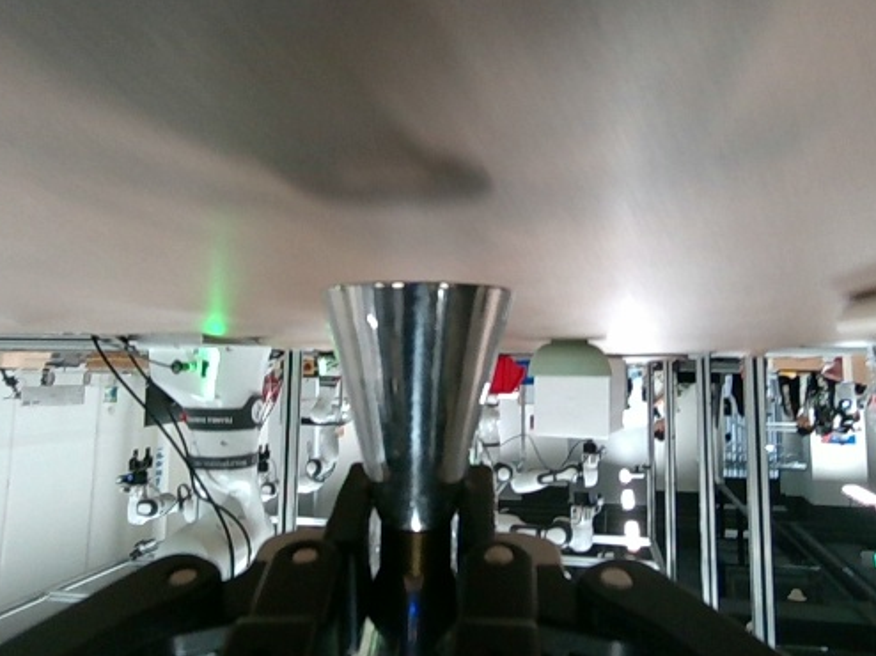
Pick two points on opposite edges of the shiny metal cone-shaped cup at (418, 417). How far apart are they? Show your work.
Physical size ≈ 4.8 cm
Edge pixels: (418, 284), (418, 531)
Apparent size = 531 - 284 = 247 px
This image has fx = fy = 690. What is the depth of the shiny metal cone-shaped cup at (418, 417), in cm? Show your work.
Distance = focal length × physical size / apparent size = 690 × 4.8 / 247 = 13.4 cm
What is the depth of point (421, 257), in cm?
23.7
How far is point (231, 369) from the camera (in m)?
1.11
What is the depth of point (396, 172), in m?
0.13
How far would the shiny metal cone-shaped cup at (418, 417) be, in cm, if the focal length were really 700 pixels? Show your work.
Distance = focal length × physical size / apparent size = 700 × 4.8 / 247 = 13.6 cm
